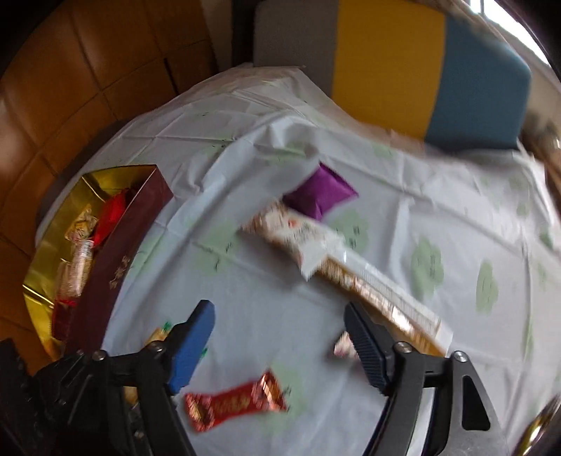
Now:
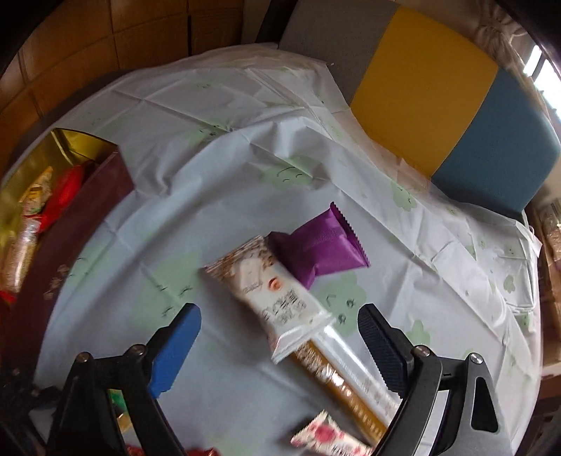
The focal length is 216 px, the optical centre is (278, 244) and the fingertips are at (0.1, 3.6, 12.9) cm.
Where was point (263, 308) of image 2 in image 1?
[287, 236]
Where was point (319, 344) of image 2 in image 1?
[336, 258]
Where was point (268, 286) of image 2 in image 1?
[288, 225]
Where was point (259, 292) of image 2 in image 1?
[282, 229]
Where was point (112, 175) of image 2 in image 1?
[150, 193]
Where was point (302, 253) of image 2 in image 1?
[306, 197]
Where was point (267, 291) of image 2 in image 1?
[288, 227]
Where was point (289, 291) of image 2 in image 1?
[304, 224]
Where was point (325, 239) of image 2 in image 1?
[319, 184]
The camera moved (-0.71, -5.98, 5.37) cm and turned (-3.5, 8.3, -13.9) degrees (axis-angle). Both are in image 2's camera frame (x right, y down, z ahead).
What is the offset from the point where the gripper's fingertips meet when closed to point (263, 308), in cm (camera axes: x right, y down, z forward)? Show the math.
Same point in image 1: (287, 236)
Lens distortion: small
Without the rotation = (287, 236) rotated by (3.5, -8.3, 13.9) degrees = (259, 221)
Disparity in y = 221 - 308 = -87 px
Pixels from centre = 221 - 244 = -23 px
Depth = (focal length * move down - pixels from centre * move ahead) / disparity = (216 * (-5.98) - (-23) * 5.37) / (-87) = (-1291.68 - (-123.51)) / (-87) = -1168.17 / (-87) = 13.4 cm
Right of the camera = (x - centre x) * depth / focal length = (263 - 278) * 13.4 / 216 = -0.9 cm
Down from the camera = (y - centre y) * depth / focal length = (308 - 244) * 13.4 / 216 = 4.0 cm
From the fingertips = (right, down, depth) - fingertips = (-0.9, 4.0, 13.4) - (0.1, 3.6, 12.9) = (-1.0, 0.4, 0.5) cm
Between the fingers? yes
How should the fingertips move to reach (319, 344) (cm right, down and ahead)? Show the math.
Same point in image 1: (336, 258)
Lens distortion: too large to triangulate
Depth ≈ 14.0 cm
Right of the camera ≈ 2.9 cm
Down from the camera ≈ 7.1 cm
From the fingertips = (right, down, depth) - fingertips = (2.9, 7.1, 14.0) - (0.1, 3.6, 12.9) = (2.8, 3.5, 1.1) cm
Between the fingers? no
